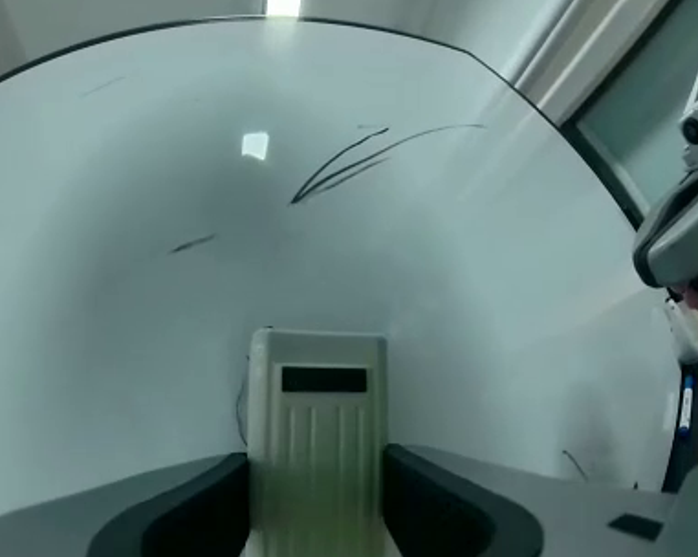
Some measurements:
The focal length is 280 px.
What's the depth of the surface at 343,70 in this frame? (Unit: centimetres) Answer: 32.5 centimetres
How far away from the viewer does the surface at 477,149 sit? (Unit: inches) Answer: 13.0 inches
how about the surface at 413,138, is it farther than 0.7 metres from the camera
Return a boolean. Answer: False
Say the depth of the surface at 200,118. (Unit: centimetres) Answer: 19.9 centimetres
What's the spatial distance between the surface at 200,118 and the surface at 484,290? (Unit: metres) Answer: 0.267 metres
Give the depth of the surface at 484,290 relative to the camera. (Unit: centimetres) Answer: 20.9 centimetres
